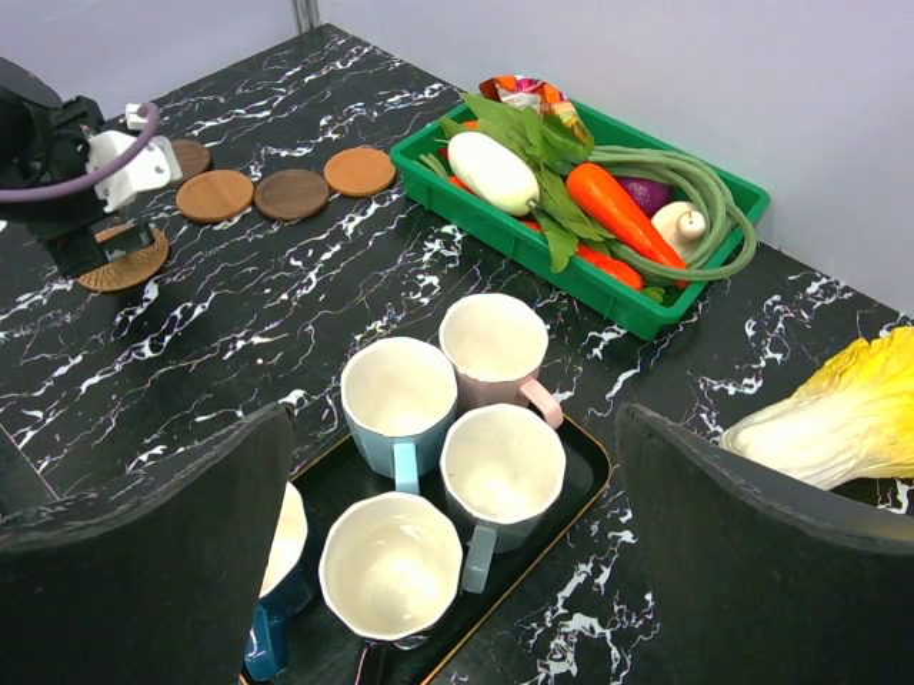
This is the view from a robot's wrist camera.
Query: After a quarter turn to the left, which edge would the yellow cabbage be closer to, the bottom or top?
Result: top
Query: If you stood beside the camera facing the same way as the lens, which side is the yellow cabbage on, left or right?
Result: right
